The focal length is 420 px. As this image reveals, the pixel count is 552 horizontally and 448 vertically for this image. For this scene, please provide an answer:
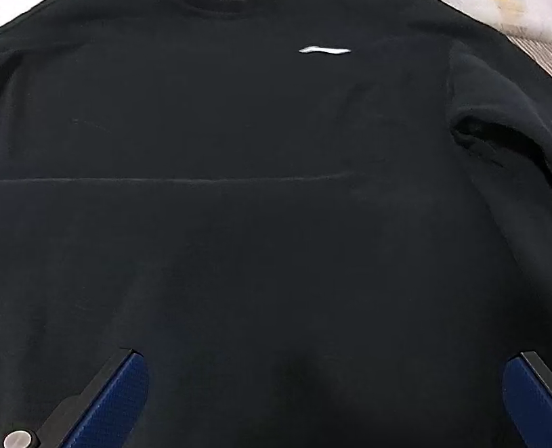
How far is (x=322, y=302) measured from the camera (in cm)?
18.1

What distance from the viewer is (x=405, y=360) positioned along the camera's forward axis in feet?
0.529

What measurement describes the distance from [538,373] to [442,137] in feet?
0.642

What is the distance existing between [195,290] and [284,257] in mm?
45

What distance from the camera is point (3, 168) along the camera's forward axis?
0.250 m

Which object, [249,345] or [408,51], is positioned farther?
[408,51]

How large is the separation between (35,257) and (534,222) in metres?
0.273

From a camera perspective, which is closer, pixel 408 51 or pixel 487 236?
pixel 487 236

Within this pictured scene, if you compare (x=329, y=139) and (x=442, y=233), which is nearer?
(x=442, y=233)

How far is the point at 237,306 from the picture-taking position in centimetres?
18.1

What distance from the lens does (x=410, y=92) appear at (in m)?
0.287

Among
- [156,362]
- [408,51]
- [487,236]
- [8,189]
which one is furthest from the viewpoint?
[408,51]

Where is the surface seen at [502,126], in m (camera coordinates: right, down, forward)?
(0.149, -0.066, 0.243)

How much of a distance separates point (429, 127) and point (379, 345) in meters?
0.158

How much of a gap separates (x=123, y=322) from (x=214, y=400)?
0.056m

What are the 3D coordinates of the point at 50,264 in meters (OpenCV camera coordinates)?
(-0.120, 0.020, 0.198)

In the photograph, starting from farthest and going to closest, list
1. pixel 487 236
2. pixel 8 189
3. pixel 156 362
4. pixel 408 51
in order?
pixel 408 51 → pixel 8 189 → pixel 487 236 → pixel 156 362

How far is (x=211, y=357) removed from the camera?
0.166 meters

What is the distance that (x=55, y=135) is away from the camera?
0.269 meters

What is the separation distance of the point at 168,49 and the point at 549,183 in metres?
0.326

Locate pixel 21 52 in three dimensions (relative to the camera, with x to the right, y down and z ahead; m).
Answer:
(-0.285, -0.188, 0.370)

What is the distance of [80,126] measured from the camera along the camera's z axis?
27.3 centimetres

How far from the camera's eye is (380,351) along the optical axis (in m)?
0.165
